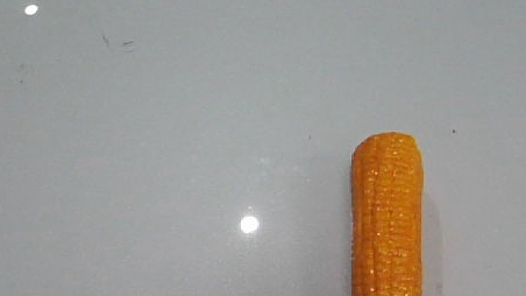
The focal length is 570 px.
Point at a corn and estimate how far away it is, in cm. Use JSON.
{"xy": [388, 168], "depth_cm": 33.1}
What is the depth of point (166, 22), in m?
0.490
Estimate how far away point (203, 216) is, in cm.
38.4
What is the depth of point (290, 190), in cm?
38.7
